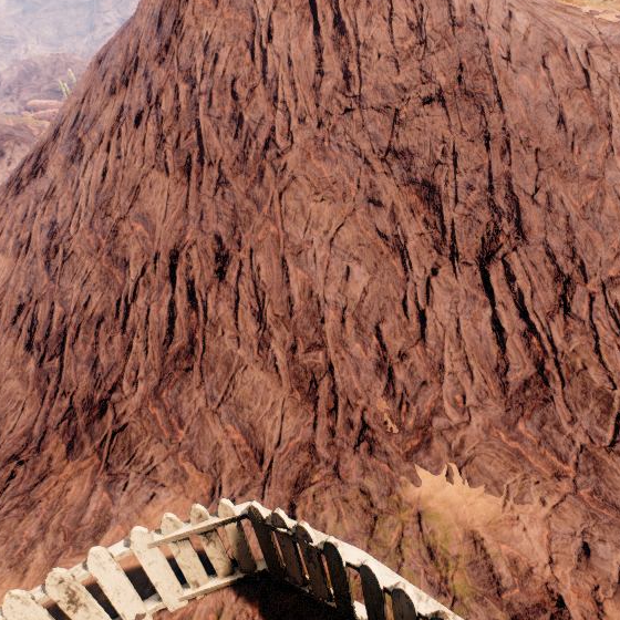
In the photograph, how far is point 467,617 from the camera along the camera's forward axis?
2.55 metres

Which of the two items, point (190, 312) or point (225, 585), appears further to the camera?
point (190, 312)

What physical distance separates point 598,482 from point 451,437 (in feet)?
4.30

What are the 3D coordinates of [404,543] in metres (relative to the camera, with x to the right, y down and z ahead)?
(0.87, 2.13, 3.14)

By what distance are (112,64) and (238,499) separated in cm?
971

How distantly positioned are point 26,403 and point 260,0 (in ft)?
23.4

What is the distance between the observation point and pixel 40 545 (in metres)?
3.81

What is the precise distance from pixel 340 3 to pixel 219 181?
2.94m

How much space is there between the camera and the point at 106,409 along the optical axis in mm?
4933

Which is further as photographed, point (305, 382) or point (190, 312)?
point (190, 312)

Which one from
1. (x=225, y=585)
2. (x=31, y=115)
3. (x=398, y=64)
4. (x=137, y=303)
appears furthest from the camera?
(x=31, y=115)

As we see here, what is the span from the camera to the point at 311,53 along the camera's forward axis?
16.7 feet

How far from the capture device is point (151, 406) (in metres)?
4.71

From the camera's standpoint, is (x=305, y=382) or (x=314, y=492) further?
(x=305, y=382)

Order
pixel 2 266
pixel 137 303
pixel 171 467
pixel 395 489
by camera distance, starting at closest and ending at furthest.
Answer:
pixel 395 489 < pixel 171 467 < pixel 137 303 < pixel 2 266

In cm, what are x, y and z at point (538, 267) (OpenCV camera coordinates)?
(272, -50, 410)

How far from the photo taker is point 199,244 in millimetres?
5233

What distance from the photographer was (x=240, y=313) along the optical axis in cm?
476

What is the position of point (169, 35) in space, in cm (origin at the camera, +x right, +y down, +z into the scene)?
(-254, -500, 673)

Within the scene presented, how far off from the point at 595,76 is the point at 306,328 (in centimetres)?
492

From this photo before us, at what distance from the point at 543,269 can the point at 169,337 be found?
4.85 metres

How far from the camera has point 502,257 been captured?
4.20m

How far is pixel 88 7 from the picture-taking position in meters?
70.3
